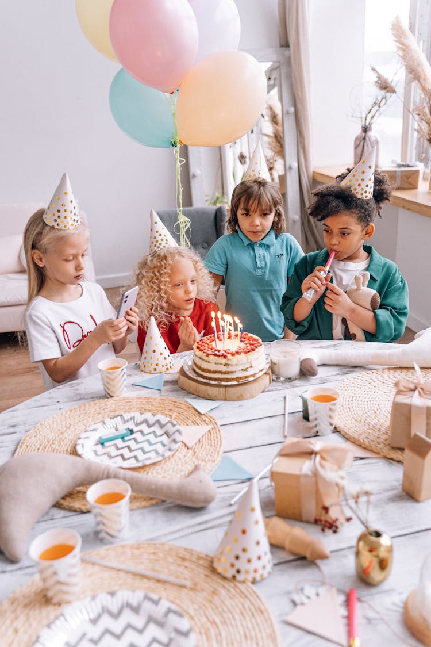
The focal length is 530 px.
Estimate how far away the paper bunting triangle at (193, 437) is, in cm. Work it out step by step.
Edge pixels: (180, 428), (211, 428)
True size ≈ 7.1 cm
Apparent size = 211 - 180 = 31 px
Distance = focal length * true size / apparent size = 530 * 7.1 / 31 = 121.4 cm
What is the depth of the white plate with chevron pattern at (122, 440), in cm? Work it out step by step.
Edge pixels: (76, 441), (182, 440)
True size ≈ 24.2 cm
Apparent size = sqrt((182 - 76)^2 + (441 - 440)^2) = 106 px
Distance = focal length * true size / apparent size = 530 * 24.2 / 106 = 121.0 cm
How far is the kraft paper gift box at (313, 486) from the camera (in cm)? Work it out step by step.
Edge pixels: (324, 441), (324, 530)
True size ≈ 15.6 cm
Apparent size = 530 - 441 = 89 px
Distance = focal length * true size / apparent size = 530 * 15.6 / 89 = 92.9 cm
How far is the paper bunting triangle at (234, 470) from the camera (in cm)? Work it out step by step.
Edge pixels: (211, 476), (253, 476)
True size ≈ 8.6 cm
Apparent size = 253 - 211 = 42 px
Distance = focal length * true size / apparent size = 530 * 8.6 / 42 = 108.5 cm
